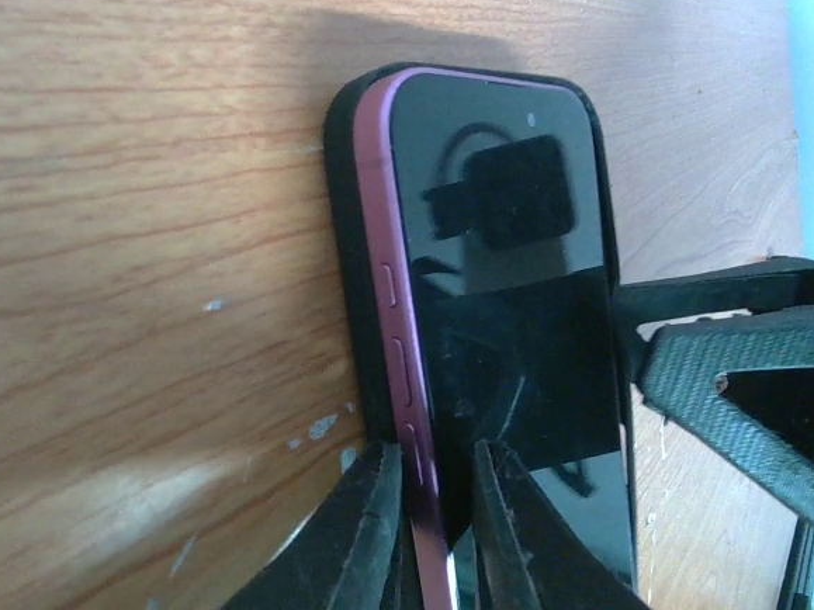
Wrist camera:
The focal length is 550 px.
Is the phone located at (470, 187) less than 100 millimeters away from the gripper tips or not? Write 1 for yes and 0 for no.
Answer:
1
